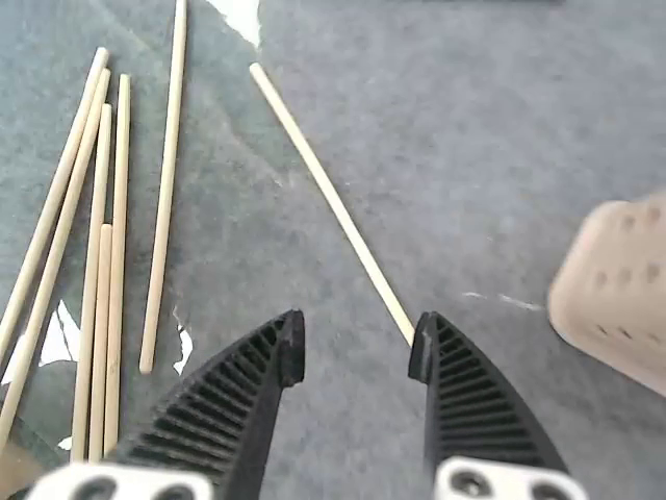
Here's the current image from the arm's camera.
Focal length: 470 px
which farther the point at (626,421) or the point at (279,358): point at (626,421)
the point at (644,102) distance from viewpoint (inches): 9
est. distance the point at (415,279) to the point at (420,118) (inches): 3
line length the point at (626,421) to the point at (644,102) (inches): 6
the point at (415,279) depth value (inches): 9
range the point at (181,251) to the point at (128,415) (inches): 3
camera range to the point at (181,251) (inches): 9
